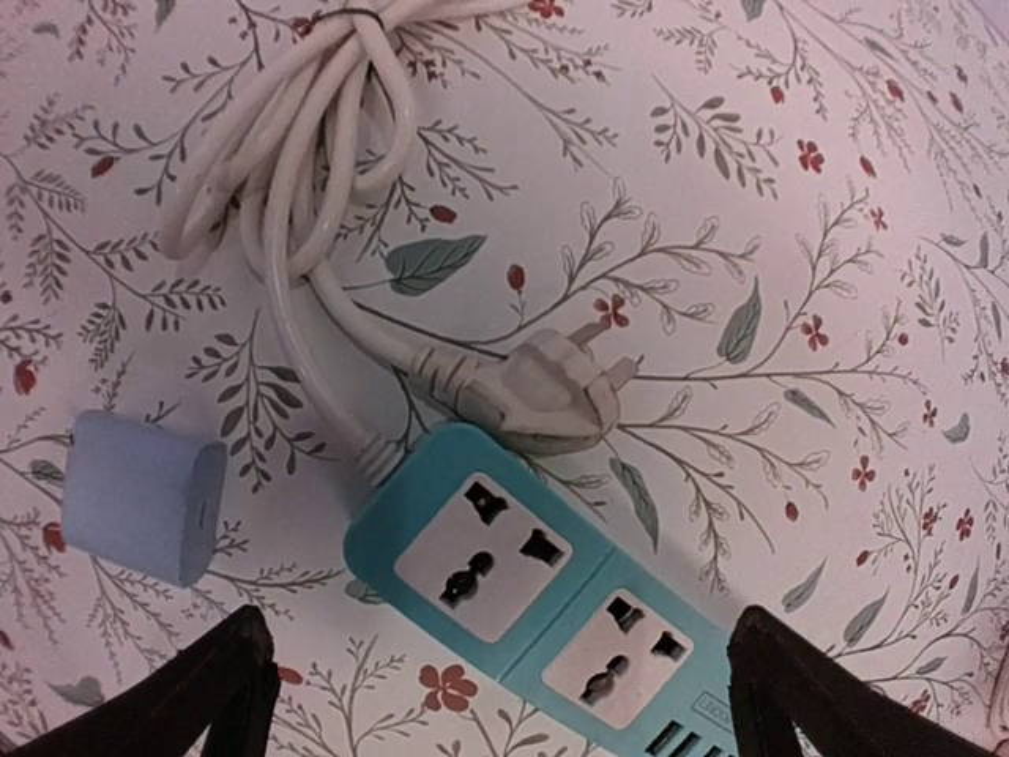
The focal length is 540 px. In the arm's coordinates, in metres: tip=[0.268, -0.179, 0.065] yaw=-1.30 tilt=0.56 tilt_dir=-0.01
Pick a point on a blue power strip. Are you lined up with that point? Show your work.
Blue power strip: at (464, 543)
Where the gripper would land: (477, 595)
Error right in the image ≈ -0.003 m
Error up in the image ≈ 0.014 m
Image right, in the arm's axes = (cos(yaw), sin(yaw)) = (cos(-1.30), sin(-1.30)) = (0.267, -0.964)
Image up, in the arm's axes = (-sin(yaw), cos(yaw)) = (0.964, 0.267)
Move = error right * image right + error up * image up = -0.003 * (0.267, -0.964) + 0.014 * (0.964, 0.267) = (0.013, 0.007) m
New position = tip + move = (0.268, -0.179) + (0.013, 0.007) = (0.281, -0.172) m
Distance to move = sqrt(0.013^2 + 0.007^2) = 0.015 m
Lined up (within 0.02 m)? 0.015 < 0.02, so yes
